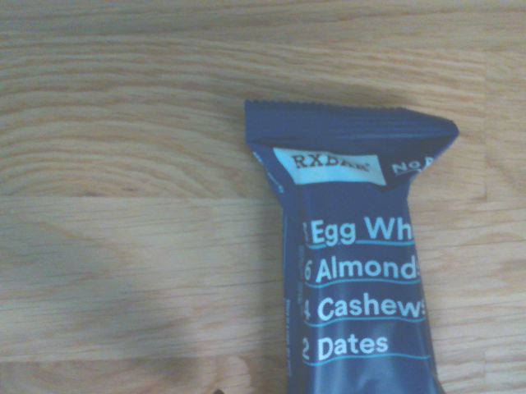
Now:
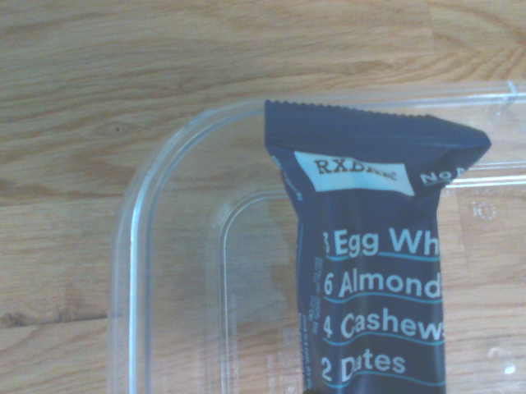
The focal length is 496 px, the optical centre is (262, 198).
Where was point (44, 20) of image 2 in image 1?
out of view
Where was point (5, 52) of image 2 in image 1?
[500, 290]
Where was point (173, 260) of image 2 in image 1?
out of view
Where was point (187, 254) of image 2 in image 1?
out of view
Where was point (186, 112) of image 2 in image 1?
out of view
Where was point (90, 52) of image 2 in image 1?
out of view
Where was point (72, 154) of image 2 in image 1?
out of view
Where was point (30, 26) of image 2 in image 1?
out of view
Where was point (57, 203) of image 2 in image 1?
out of view
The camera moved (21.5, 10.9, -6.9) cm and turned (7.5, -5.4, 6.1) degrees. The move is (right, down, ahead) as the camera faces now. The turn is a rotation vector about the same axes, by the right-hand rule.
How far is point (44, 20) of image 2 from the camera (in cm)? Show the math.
In image 1: out of view, so can't triangulate
Estimated depth ≈ 22.7 cm
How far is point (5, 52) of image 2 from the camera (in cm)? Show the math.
In image 1: (500, 290)
Lens distortion: small
Without the rotation = (500, 290) rotated by (-7.5, 5.4, -6.1) degrees = (582, 335)
Disparity in x = 582 - 5 = 577 px
Pixels from centre = 582 - 262 = 320 px
Depth = (focal length · move right - pixels from centre · move ahead) / disparity = (496 · 21.5 - 320 · (-6.9)) / 577 = (10664 - (-2208)) / 577 = 12872 / 577 = 22.3 cm
